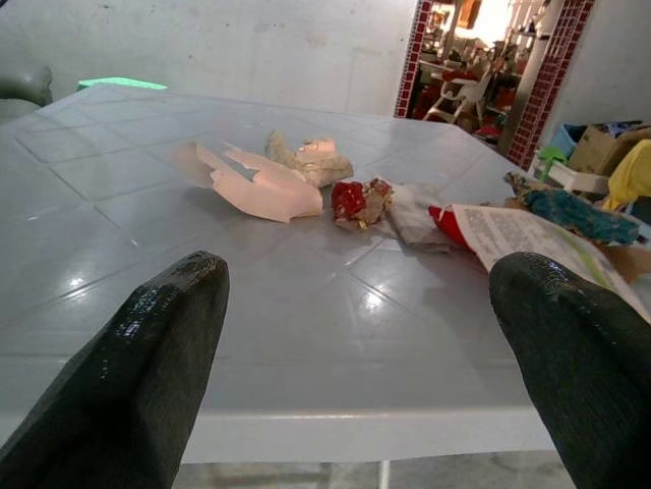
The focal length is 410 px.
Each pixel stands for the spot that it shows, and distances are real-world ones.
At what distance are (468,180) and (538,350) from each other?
55.5cm

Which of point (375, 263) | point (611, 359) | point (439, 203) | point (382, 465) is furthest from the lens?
point (382, 465)

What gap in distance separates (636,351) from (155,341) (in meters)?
0.074

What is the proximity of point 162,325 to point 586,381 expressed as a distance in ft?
0.232

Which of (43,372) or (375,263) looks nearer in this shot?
(43,372)

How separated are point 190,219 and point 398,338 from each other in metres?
0.211

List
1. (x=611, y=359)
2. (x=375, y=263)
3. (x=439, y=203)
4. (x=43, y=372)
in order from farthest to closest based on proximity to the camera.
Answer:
1. (x=439, y=203)
2. (x=375, y=263)
3. (x=43, y=372)
4. (x=611, y=359)

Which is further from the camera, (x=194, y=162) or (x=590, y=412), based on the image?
(x=194, y=162)

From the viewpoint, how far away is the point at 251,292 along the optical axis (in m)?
0.281

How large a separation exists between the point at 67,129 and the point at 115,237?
0.319 metres

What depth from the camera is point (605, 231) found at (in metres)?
0.420

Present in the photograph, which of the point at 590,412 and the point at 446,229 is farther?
the point at 446,229

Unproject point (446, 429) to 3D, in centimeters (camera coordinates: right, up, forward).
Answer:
(6.2, -9.9, 21.6)

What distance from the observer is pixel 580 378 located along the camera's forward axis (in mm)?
71

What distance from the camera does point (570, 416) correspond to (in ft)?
0.242

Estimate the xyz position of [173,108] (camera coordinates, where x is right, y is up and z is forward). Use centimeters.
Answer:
(-27.6, 23.7, 74.6)

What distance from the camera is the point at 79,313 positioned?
24.1 cm

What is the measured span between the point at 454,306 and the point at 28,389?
0.844ft

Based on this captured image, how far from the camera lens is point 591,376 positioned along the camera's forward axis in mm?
68

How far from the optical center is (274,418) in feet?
0.650

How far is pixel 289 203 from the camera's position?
39.3cm

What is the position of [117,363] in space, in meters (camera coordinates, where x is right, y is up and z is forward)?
(-0.031, -0.018, 0.062)

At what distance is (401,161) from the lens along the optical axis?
637mm
